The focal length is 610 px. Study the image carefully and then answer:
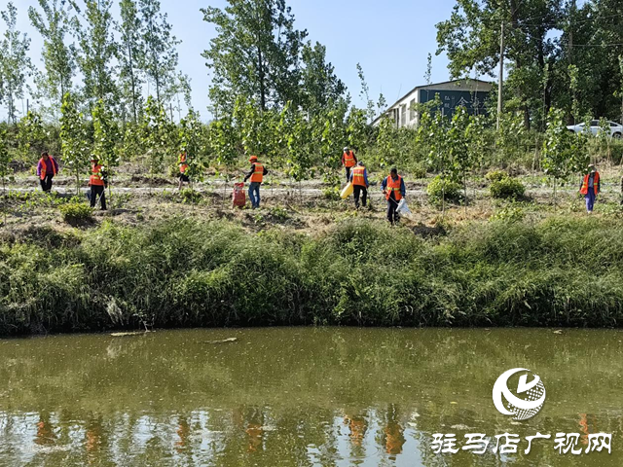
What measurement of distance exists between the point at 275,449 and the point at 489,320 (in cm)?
812

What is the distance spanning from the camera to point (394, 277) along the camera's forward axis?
14.3m

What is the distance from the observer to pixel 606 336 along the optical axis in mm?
12914

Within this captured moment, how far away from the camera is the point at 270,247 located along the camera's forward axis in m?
14.8

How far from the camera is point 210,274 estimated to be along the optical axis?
13977mm

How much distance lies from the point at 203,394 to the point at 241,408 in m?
0.89

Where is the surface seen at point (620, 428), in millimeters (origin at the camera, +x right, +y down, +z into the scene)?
(3838, 2423, 7570)

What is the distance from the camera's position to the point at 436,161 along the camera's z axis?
18203 mm

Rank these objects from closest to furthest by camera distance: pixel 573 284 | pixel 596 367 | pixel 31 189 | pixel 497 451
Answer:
pixel 497 451
pixel 596 367
pixel 573 284
pixel 31 189

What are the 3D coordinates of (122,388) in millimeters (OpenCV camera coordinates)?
(-2873, 2356, 9250)

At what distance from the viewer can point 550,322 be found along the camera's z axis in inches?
545

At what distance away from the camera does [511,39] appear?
115 ft

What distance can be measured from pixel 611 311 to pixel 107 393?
1089 cm

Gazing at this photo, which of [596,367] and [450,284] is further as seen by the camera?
[450,284]

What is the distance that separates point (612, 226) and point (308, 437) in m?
12.1

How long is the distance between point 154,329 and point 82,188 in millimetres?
9303

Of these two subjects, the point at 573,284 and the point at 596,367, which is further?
the point at 573,284

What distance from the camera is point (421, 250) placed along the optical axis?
49.5 feet

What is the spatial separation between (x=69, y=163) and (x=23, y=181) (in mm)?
3967

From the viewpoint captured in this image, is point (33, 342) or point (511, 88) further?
point (511, 88)

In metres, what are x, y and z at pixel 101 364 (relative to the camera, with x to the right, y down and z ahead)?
(-3.66, 2.29, 10.65)

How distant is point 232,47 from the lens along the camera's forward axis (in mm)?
37500

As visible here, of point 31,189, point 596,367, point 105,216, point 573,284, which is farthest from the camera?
point 31,189
